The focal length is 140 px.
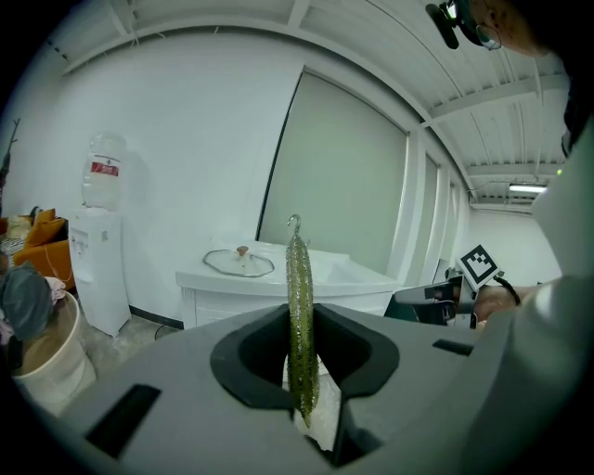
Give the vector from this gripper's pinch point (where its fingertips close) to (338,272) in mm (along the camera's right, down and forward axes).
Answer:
(253, 176, 769)

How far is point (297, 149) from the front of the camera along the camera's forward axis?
3.357ft

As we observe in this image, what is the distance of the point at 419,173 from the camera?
4.340 ft

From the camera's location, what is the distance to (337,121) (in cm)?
108.0

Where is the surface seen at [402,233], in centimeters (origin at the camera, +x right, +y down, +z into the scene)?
(124.7, -4.6, 145.6)

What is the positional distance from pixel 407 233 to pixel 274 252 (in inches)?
60.29

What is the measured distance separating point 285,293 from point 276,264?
0.782 ft

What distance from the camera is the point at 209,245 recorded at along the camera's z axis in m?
0.673

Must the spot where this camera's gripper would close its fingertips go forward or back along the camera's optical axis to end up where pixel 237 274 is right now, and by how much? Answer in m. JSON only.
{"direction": "forward", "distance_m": 0.336}

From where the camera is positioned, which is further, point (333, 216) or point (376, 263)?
point (376, 263)

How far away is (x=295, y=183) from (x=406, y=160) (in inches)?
62.29

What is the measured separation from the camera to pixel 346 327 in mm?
67

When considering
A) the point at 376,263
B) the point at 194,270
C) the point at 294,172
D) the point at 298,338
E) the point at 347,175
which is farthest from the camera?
the point at 376,263

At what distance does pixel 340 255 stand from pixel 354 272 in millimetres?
300

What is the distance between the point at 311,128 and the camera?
3.363 ft

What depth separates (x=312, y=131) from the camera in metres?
1.031

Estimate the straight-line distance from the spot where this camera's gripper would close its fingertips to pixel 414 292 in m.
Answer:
0.217

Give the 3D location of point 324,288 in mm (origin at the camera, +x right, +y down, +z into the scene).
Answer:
(98, 194, 501)

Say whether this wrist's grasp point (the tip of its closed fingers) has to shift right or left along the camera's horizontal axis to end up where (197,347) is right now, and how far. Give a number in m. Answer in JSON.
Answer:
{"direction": "left", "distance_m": 0.051}

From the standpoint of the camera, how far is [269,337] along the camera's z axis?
2.81 inches

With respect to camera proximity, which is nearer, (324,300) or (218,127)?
(324,300)

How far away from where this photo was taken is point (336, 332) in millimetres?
73

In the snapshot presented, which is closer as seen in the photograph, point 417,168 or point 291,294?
point 291,294

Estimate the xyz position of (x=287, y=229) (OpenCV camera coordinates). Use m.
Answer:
(-0.085, -0.059, 1.087)

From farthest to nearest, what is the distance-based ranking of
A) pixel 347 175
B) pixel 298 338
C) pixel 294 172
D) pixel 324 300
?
1. pixel 347 175
2. pixel 294 172
3. pixel 324 300
4. pixel 298 338

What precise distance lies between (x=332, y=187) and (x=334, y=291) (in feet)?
3.018

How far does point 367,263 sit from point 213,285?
1474 mm
